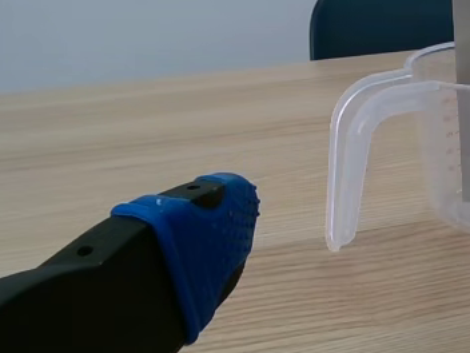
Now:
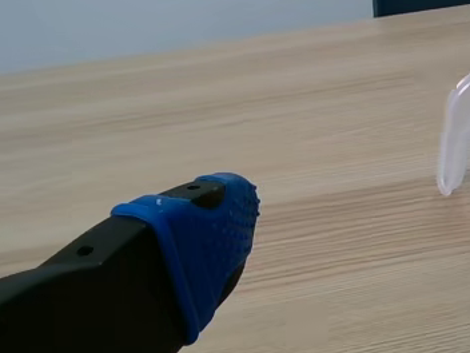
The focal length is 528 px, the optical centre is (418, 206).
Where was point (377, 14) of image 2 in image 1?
[313, 57]
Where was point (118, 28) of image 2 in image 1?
[43, 65]
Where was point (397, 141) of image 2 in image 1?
[295, 194]
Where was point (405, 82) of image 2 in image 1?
[322, 128]
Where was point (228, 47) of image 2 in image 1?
[142, 86]
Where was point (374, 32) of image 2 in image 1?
[308, 75]
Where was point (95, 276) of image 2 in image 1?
on the gripper
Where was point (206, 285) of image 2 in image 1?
on the gripper
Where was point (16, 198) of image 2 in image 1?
out of view
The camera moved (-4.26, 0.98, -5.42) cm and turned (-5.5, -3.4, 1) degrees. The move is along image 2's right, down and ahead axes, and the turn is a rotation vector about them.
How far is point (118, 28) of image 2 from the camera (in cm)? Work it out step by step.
In image 1: (43, 65)
Lens distortion: too large to triangulate
Depth: about 93.7 cm
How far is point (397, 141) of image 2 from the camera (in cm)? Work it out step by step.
In image 1: (295, 194)
Lens distortion: small
Without the rotation = (295, 194) rotated by (5.5, 3.4, -1) degrees = (326, 145)
Parallax in x = 326 - 397 = -71 px
Pixels from centre = 326 - 418 = -92 px
Depth = (focal length * move right - pixels from centre * move ahead) / parallax = (528 * (-4.26) - (-92) * (-5.42)) / (-71) = (-2249.28 - 498.64) / (-71) = -2747.92 / (-71) = 38.7 cm
